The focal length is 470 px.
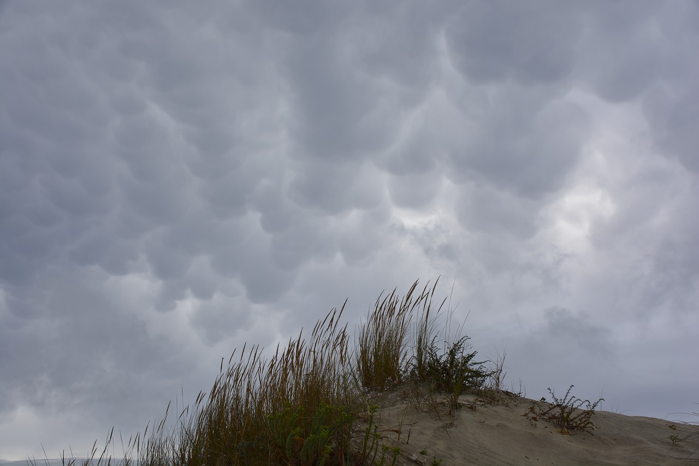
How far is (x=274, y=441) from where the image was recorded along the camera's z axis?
361 centimetres

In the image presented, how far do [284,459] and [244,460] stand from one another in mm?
439

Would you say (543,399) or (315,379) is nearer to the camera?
(315,379)

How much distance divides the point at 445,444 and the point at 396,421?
55cm

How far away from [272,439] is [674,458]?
146 inches

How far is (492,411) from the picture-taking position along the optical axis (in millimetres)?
5184

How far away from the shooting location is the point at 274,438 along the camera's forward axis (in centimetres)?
366

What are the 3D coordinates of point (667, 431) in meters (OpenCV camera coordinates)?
(3.61, 2.25, 5.38)

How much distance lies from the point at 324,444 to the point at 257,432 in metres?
0.98

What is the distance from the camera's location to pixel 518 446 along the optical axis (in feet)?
14.7

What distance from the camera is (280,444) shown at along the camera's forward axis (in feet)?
11.6

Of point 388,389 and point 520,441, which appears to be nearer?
point 520,441

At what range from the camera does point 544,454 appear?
4.43m

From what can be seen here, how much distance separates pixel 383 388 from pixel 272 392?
6.40 feet

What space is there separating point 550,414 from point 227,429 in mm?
3519

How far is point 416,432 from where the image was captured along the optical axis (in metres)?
4.35

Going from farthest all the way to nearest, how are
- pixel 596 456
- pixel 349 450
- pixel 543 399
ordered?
pixel 543 399
pixel 596 456
pixel 349 450

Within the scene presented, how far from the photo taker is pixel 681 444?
15.8 feet

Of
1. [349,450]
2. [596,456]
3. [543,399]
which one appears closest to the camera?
[349,450]

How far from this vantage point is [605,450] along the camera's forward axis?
15.5ft

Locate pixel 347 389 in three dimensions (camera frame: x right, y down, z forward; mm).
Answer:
(-24, 1542, 4680)

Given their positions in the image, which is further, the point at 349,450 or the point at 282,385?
the point at 282,385

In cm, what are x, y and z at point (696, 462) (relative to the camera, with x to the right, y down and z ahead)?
(316, 209, 432)
